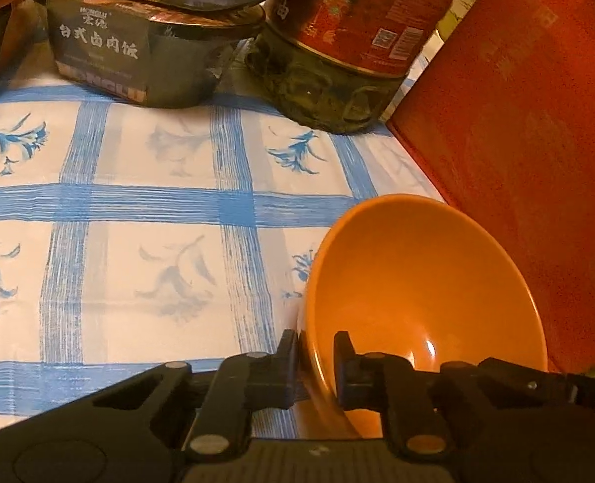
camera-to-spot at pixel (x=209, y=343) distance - 191 mm
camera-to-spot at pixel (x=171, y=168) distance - 244 mm
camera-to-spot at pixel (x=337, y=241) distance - 167 mm
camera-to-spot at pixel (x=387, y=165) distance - 333 mm
